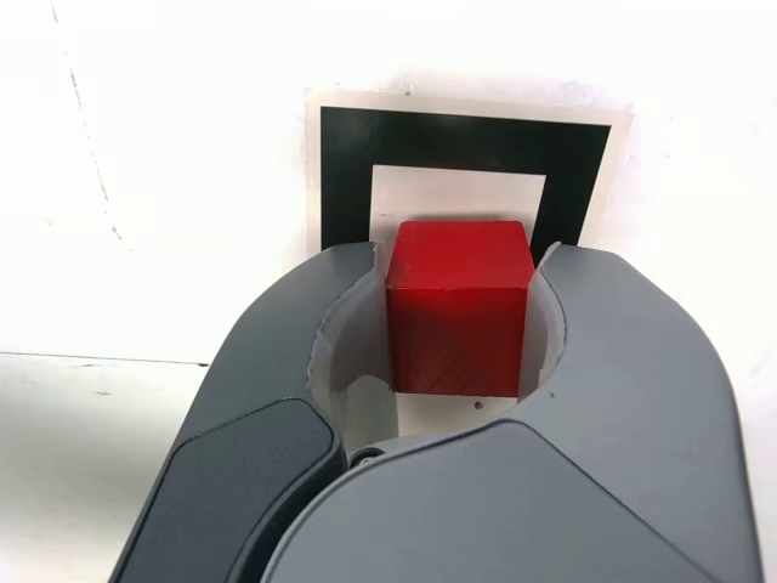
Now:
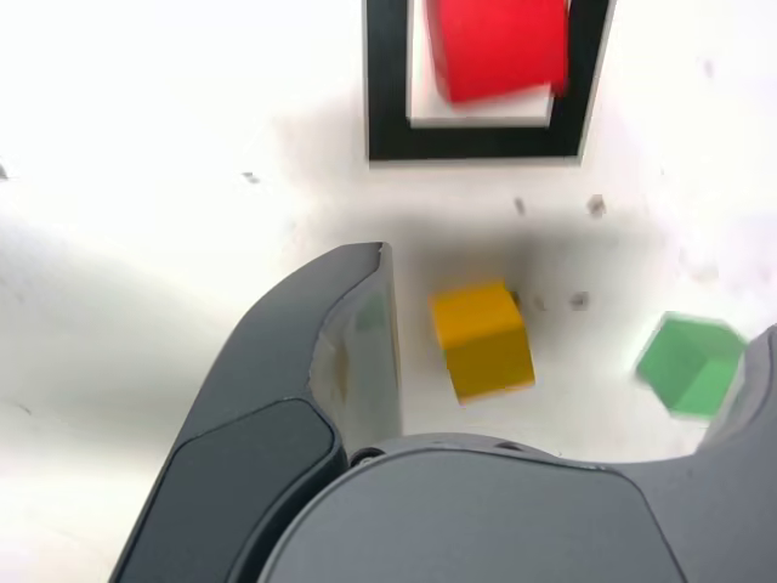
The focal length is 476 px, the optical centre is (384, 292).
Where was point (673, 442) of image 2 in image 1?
out of view
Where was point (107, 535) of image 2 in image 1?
out of view
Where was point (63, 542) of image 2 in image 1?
out of view
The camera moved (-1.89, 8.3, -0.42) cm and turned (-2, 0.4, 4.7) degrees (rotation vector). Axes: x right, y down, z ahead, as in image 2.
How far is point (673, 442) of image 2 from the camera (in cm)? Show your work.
In image 1: out of view, so can't triangulate
Depth ~ 32.8 cm
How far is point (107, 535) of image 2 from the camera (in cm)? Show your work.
In image 1: out of view, so can't triangulate
Depth ~ 35.1 cm
